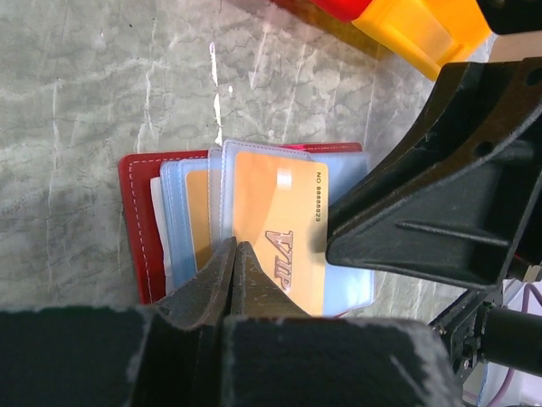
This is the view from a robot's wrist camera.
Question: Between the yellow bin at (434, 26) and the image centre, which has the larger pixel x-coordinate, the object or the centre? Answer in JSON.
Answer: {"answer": "the object"}

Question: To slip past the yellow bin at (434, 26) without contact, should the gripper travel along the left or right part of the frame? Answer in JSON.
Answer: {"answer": "left"}

